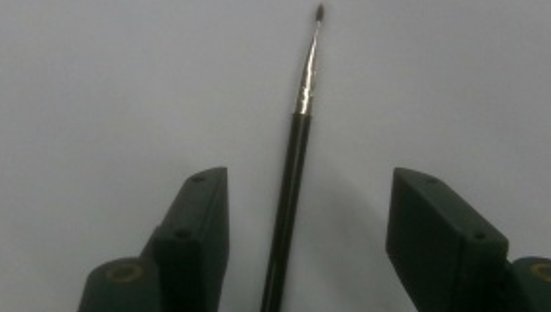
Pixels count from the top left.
Q: I'd like to know the distance between point (368,27) and the thin black paintbrush near (293,180). Report lengths in cm. Tell me briefly.
A: Around 5.6 cm.
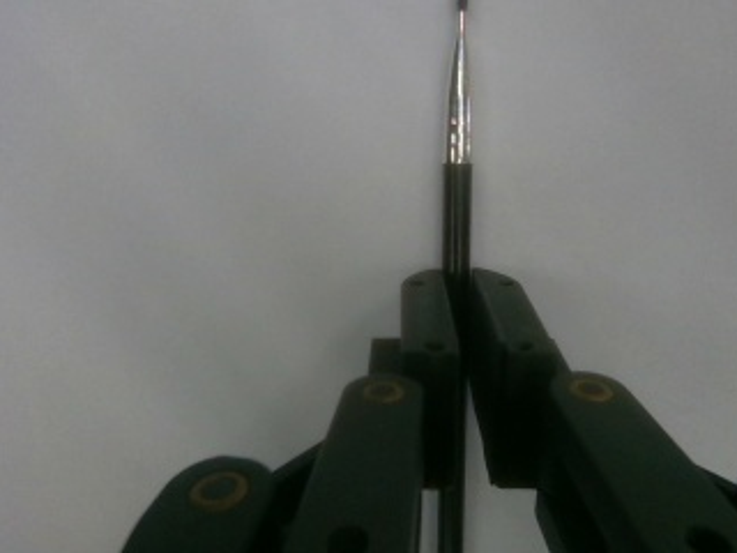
Q: I'd like to know the distance between point (12,438) and the thin black paintbrush near (457,173). Report lengths in cm. Tell me briefly.
A: Around 12.1 cm.
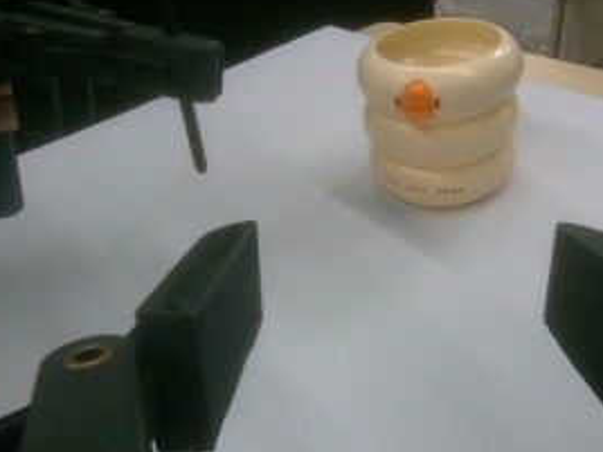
Q: I'd like to know the distance between point (309,354) and point (176,199). Report lengths in cm. Tell me briefly.
A: Around 18.9 cm.
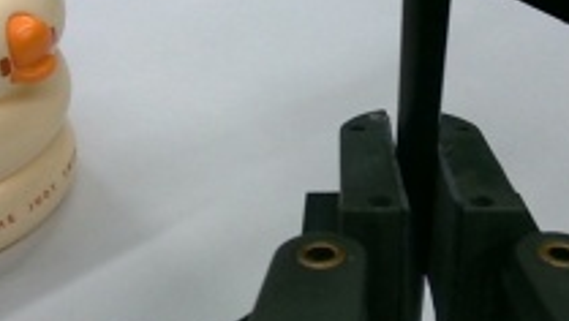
Q: I'd like to know the distance between point (107,1) and point (259,17). Report lengths in cm. Tell me briefly.
A: Around 10.0 cm.
